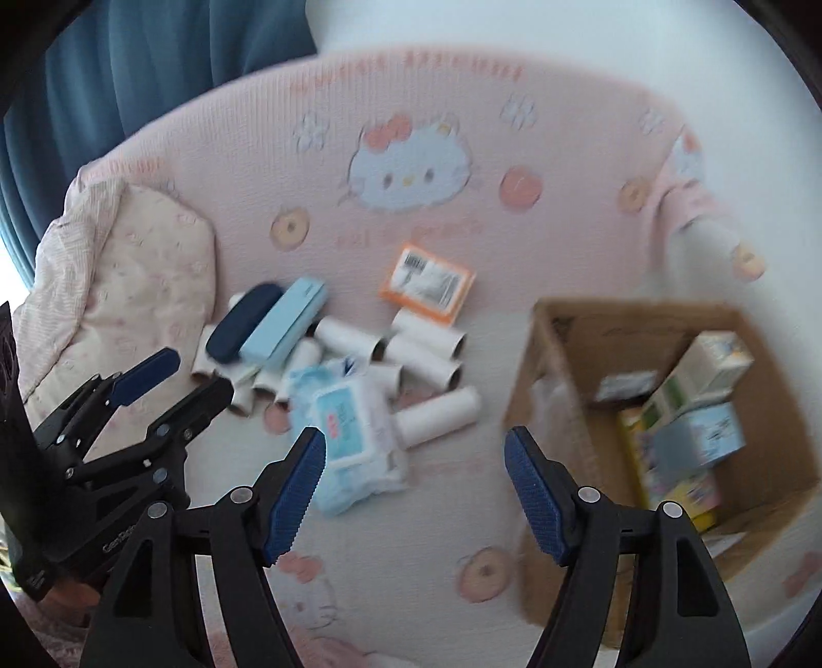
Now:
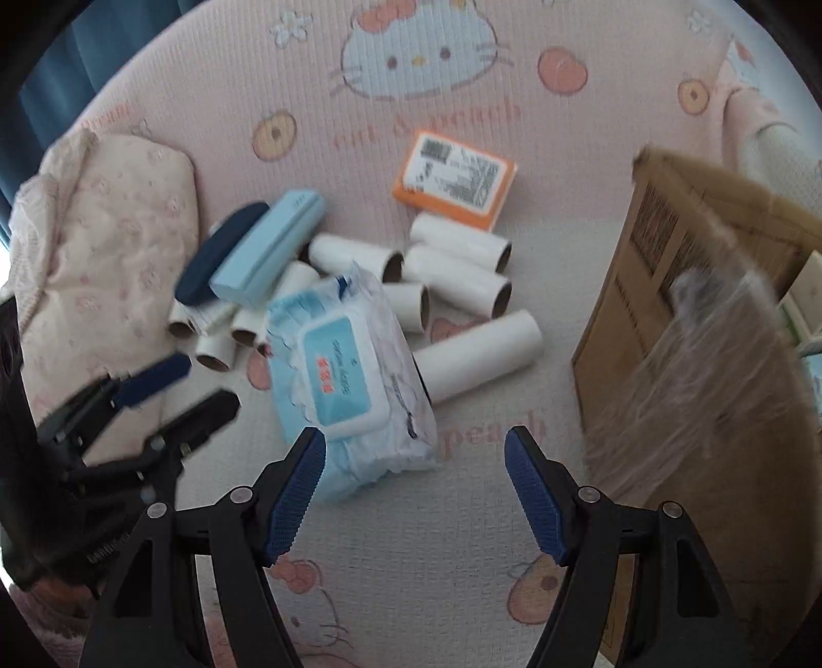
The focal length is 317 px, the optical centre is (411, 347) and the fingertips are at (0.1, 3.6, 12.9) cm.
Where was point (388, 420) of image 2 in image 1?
[375, 457]
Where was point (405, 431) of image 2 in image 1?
[387, 465]
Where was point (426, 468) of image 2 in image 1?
[400, 490]
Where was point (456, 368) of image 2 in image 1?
[422, 424]
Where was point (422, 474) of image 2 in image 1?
[397, 495]
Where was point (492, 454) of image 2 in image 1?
[445, 482]
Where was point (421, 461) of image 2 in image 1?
[397, 484]
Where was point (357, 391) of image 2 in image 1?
[355, 438]
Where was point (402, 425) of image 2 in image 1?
[384, 460]
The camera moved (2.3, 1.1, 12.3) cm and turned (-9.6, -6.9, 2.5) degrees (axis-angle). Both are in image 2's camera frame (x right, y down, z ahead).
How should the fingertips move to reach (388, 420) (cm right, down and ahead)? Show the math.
Match in image 1: (375, 457)
Lens distortion: small
With the camera's turn undone = (375, 457) rotated by (9.6, 6.9, -2.5) degrees = (418, 400)
Shift in x = 418 - 388 = 30 px
Pixels from centre = 418 - 411 = 7 px
Depth = (focal length · move right - pixels from centre · move ahead) / shift = (317 · 2.3 - 7 · 12.3) / 30 = (729.1 - 86.1) / 30 = 643 / 30 = 21.4 cm
Right of the camera = (x - centre x) · depth / focal length = (388 - 411) · 21.4 / 317 = -1.6 cm
Down from the camera = (y - centre y) · depth / focal length = (420 - 347) · 21.4 / 317 = 4.9 cm
Offset = (right, down, depth) - fingertips = (-1.6, 4.9, 21.4) - (0.1, 3.6, 12.9) = (-1.7, 1.3, 8.5) cm
Is that point where the fingertips would close? no
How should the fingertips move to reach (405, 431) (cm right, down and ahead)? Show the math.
Match in image 1: (387, 465)
Lens distortion: small
With the camera's turn undone = (387, 465) rotated by (9.6, 6.9, -2.5) degrees = (429, 408)
Shift in x = 429 - 405 = 24 px
Pixels from centre = 429 - 411 = 18 px
Depth = (focal length · move right - pixels from centre · move ahead) / shift = (317 · 2.3 - 18 · 12.3) / 24 = (729.1 - 221.4) / 24 = 507.7 / 24 = 21.2 cm
Right of the camera ≈ -0.4 cm
Down from the camera ≈ 5.8 cm
Offset = (right, down, depth) - fingertips = (-0.4, 5.8, 21.2) - (0.1, 3.6, 12.9) = (-0.5, 2.2, 8.3) cm
Is that point where the fingertips would close? no
